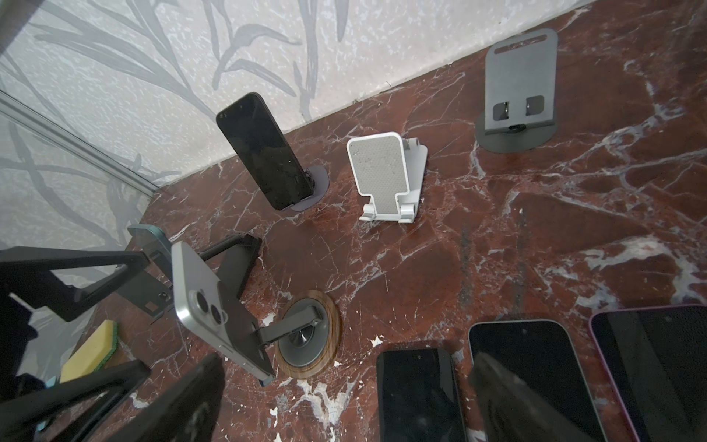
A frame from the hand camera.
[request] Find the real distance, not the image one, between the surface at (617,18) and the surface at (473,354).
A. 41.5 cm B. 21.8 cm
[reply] A
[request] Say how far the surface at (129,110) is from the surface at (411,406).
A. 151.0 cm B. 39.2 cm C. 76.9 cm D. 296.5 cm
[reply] C
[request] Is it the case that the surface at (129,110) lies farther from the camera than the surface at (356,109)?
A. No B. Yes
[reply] B
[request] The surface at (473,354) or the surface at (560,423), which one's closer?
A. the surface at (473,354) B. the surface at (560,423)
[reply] B
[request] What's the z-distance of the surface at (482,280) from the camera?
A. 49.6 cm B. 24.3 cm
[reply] B
